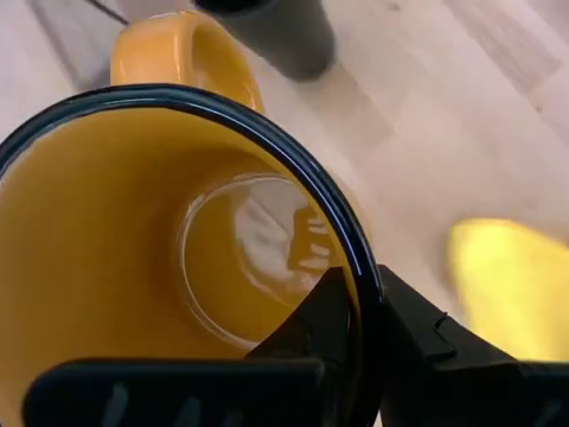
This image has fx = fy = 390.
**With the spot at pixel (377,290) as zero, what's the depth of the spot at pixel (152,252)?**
6.5 cm

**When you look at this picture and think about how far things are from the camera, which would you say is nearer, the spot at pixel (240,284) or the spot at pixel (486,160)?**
the spot at pixel (240,284)

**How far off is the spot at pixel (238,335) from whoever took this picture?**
14.5 cm

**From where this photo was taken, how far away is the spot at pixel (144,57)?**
11.7 cm

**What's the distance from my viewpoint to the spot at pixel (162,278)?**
15.2 cm

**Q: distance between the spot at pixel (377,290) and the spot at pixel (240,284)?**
7.7 cm

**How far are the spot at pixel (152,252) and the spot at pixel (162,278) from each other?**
1.1 cm

